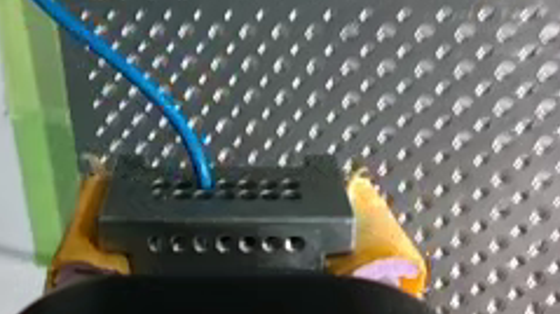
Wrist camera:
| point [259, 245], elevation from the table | 290 mm. |
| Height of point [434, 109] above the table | 0 mm. |
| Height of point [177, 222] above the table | 295 mm. |
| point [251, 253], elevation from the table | 291 mm. |
